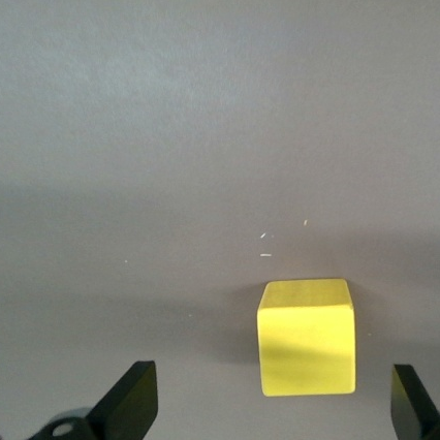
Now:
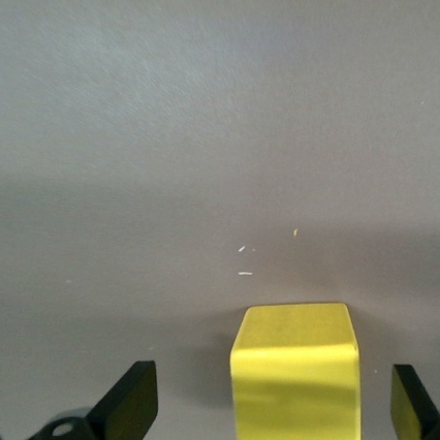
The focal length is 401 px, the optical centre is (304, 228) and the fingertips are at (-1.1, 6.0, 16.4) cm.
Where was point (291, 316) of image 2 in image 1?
[302, 287]
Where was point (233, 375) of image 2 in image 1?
[259, 327]
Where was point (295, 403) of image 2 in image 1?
[305, 352]
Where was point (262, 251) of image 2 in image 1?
[279, 237]
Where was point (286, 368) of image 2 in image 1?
[299, 322]
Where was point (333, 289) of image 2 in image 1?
[335, 268]
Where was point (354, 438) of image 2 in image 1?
[351, 378]
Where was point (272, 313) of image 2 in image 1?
[287, 285]
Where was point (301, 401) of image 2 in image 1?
[309, 350]
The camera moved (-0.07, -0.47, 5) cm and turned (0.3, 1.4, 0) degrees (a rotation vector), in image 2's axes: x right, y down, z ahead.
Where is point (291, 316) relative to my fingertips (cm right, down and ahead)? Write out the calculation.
Match in image 1: (302, 287)
Lens distortion: small
Corrected for the turn = (302, 287) rotated by (-0.3, -1.4, 0) degrees = (292, 289)
Shift in y = 289 − 316 = -27 px
Pixels from centre = 289 − 228 = 61 px
Depth = (focal length × move down − pixels from centre × move ahead) / shift = (401 × (-0.47) − 61 × 5) / (-27) = (-188.47 − 305) / (-27) = -493.47 / (-27) = 18.3 cm
Right of the camera = (x − centre x) × depth / focal length = (291 − 304) × 18.3 / 401 = -0.6 cm
Down from the camera = (y − centre y) × depth / focal length = (316 − 228) × 18.3 / 401 = 4.0 cm
Offset = (right, down, depth) − fingertips = (-0.6, 4.0, 18.3) − (-1.1, 6.0, 16.4) = (0.5, -2.0, 1.9) cm
Is that point where the fingertips would close? no
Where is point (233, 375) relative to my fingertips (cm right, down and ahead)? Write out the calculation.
Match in image 1: (259, 327)
Lens distortion: small
Corrected for the turn = (259, 327) rotated by (-0.3, -1.4, 0) degrees = (249, 330)
Shift in y = 330 − 375 = -45 px
Pixels from centre = 330 − 228 = 102 px
Depth = (focal length × move down − pixels from centre × move ahead) / shift = (401 × (-0.47) − 102 × 5) / (-45) = (-188.47 − 510) / (-45) = -698.47 / (-45) = 15.5 cm
Right of the camera = (x − centre x) × depth / focal length = (233 − 304) × 15.5 / 401 = -2.7 cm
Down from the camera = (y − centre y) × depth / focal length = (375 − 228) × 15.5 / 401 = 5.7 cm
Offset = (right, down, depth) − fingertips = (-2.7, 5.7, 15.5) − (-1.1, 6.0, 16.4) = (-1.6, -0.3, -0.9) cm
Is that point where the fingertips would close? yes
